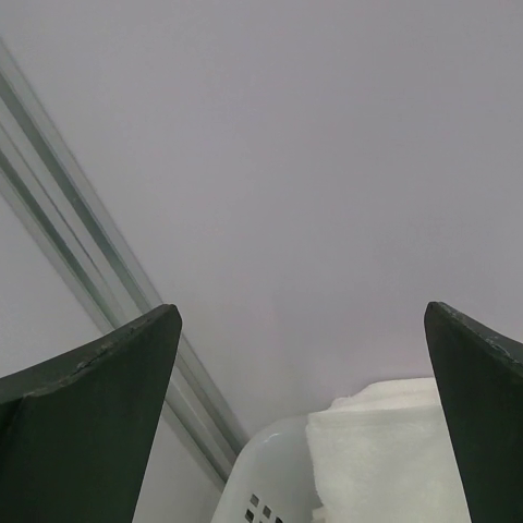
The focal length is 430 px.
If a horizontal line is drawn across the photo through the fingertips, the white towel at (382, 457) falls below it.
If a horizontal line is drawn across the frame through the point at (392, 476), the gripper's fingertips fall above it.
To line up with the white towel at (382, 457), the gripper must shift right.
